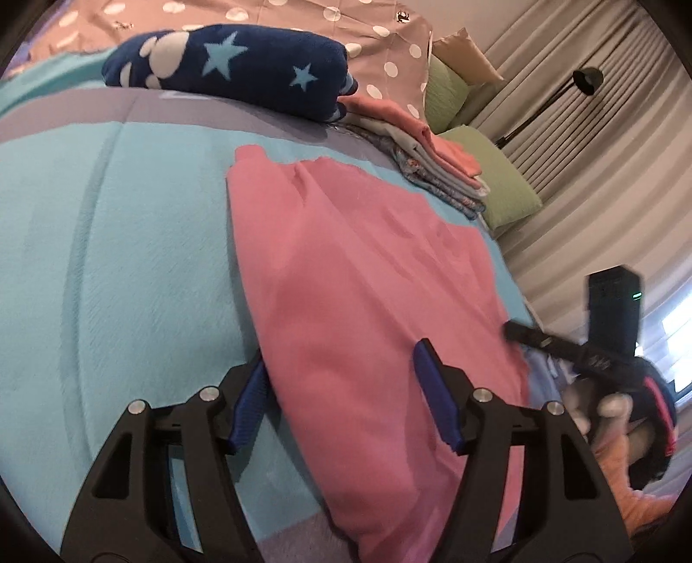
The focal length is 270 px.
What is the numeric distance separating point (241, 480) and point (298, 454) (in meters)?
0.026

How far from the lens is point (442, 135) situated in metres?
1.048

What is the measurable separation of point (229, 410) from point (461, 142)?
1.240 meters

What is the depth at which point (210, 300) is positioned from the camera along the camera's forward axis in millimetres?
99

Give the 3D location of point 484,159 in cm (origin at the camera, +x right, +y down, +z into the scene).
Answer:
(57.6, -47.8, 92.8)

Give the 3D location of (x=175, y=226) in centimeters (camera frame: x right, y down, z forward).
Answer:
(-8.0, -2.2, 10.5)

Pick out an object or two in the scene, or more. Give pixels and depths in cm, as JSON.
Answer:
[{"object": "pink garment", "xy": [359, 281], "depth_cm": 11.5}, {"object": "navy star-patterned fleece", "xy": [229, 69], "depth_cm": 17.9}]

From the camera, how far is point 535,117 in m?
0.853

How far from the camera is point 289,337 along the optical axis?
0.092 metres

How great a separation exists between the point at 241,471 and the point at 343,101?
446mm

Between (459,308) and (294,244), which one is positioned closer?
(294,244)

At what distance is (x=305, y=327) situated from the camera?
0.308 feet

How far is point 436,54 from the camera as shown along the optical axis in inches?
33.44

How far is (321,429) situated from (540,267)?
4.175 ft

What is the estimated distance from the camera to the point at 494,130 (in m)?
1.059

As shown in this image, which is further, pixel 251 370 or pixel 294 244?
pixel 294 244

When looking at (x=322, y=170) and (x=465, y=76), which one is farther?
(x=465, y=76)

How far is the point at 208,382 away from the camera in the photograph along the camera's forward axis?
8.2 centimetres
